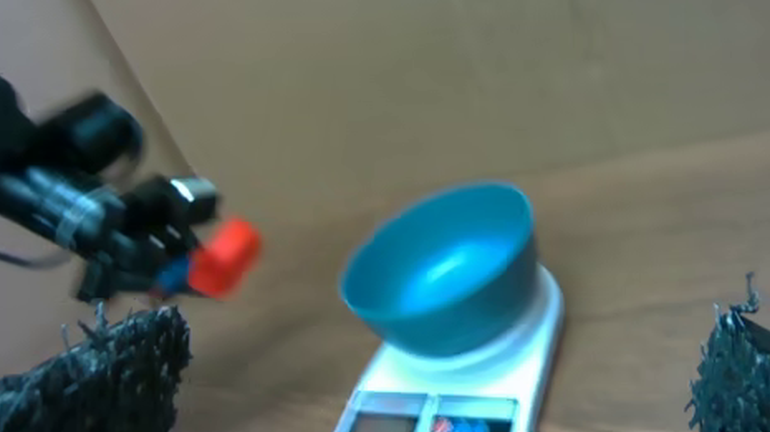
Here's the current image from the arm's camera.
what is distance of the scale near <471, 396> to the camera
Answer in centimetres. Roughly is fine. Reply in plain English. The camera's distance to the scale near <471, 396> comes out to 39 cm.
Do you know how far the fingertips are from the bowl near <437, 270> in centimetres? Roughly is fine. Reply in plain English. The bowl near <437, 270> lies roughly 42 cm from the fingertips.
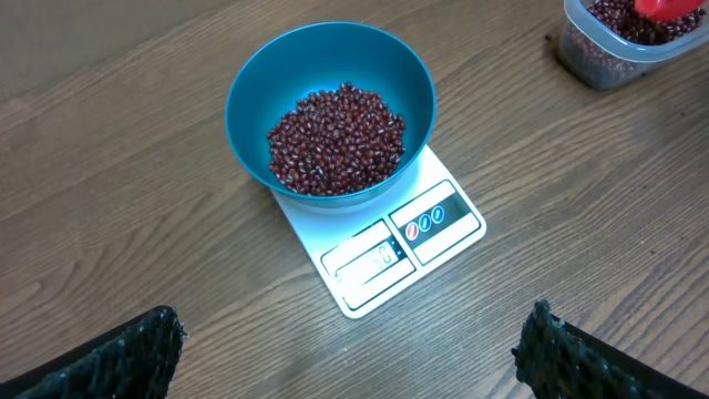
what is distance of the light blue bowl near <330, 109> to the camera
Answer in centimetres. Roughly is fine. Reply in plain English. The camera's distance to the light blue bowl comes out to 34 cm.
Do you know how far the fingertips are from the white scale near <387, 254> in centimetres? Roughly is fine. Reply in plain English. The white scale lies roughly 23 cm from the fingertips.
